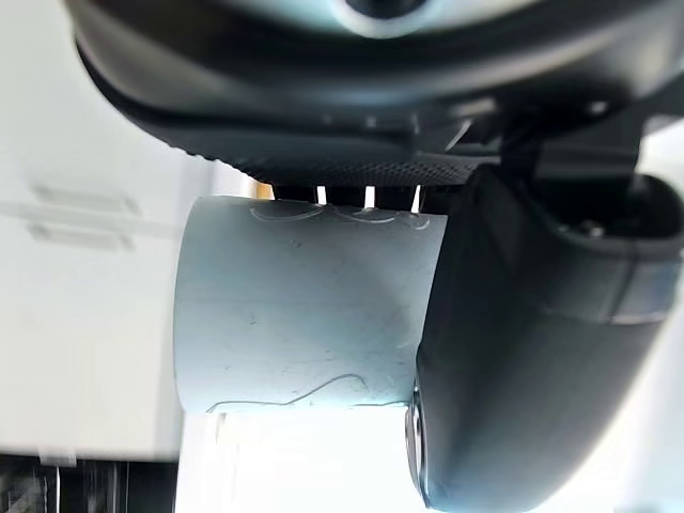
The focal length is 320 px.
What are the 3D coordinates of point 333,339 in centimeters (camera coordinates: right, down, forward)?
(-0.6, 1.7, 8.2)

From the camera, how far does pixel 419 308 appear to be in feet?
0.274

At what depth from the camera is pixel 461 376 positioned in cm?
5.9

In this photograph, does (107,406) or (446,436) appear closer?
(446,436)

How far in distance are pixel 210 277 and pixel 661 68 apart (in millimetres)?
90

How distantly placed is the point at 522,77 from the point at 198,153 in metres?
0.058

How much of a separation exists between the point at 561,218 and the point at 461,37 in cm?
2.5

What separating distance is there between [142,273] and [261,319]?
1.659ft

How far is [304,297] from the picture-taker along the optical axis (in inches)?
3.22

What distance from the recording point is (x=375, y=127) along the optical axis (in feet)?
0.165

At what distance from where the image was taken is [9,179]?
436mm

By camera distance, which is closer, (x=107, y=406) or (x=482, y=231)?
(x=482, y=231)

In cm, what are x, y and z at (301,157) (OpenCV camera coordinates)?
(-1.1, -2.2, 6.3)

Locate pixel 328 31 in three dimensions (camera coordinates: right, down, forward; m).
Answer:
(-0.004, -0.030, 0.040)

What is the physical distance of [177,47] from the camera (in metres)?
0.042

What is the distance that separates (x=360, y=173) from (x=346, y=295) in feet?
0.099

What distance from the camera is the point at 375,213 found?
9.4 centimetres

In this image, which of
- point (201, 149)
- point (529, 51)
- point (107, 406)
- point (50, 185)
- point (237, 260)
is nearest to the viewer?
point (529, 51)

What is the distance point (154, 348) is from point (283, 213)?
0.532m

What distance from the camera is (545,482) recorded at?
6.1 centimetres

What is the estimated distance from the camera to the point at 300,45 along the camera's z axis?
4.1cm

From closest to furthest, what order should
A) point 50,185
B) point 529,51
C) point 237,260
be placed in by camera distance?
point 529,51 → point 237,260 → point 50,185

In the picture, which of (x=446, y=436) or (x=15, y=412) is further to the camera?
(x=15, y=412)
